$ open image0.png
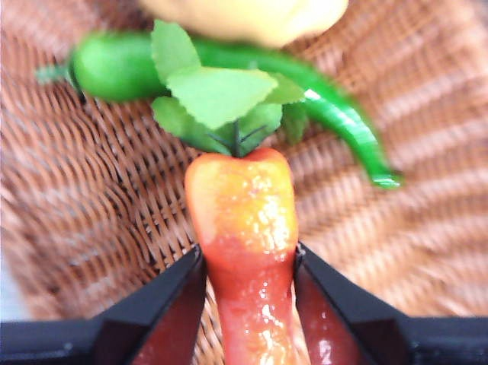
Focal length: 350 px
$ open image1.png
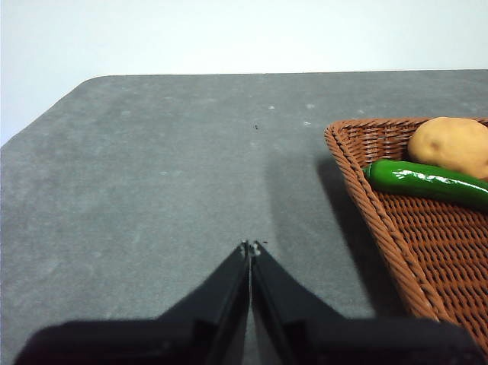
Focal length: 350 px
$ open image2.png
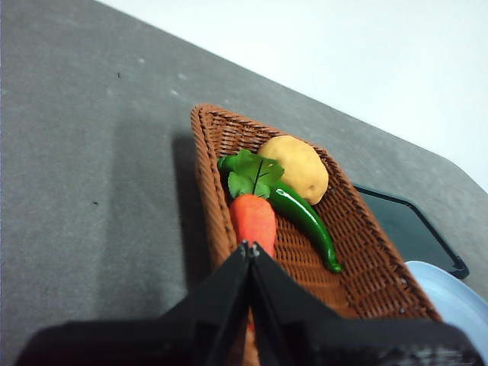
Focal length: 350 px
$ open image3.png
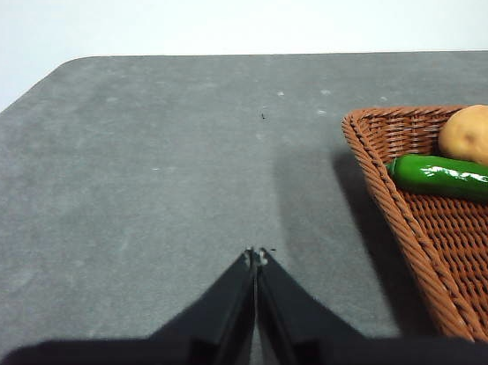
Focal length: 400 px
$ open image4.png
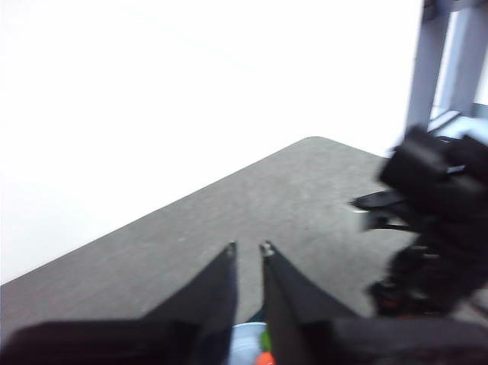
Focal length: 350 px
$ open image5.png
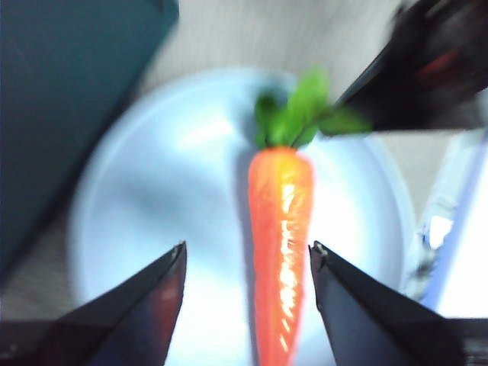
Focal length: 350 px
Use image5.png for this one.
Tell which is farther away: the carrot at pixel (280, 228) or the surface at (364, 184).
surface at (364, 184)
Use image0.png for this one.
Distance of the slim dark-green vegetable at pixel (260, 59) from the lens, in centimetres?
16.3
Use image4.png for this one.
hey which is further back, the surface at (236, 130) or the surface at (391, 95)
surface at (391, 95)
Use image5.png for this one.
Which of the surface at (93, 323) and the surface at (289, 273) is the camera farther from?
surface at (289, 273)
